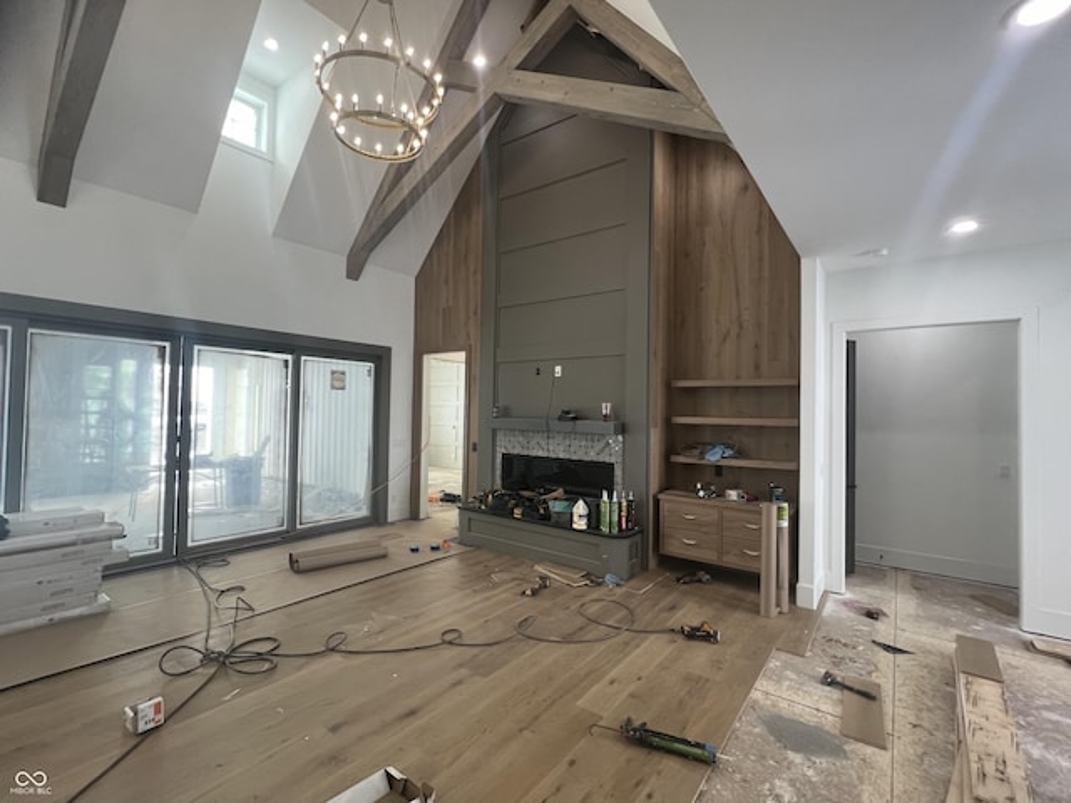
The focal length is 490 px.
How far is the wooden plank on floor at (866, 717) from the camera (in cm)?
238.7
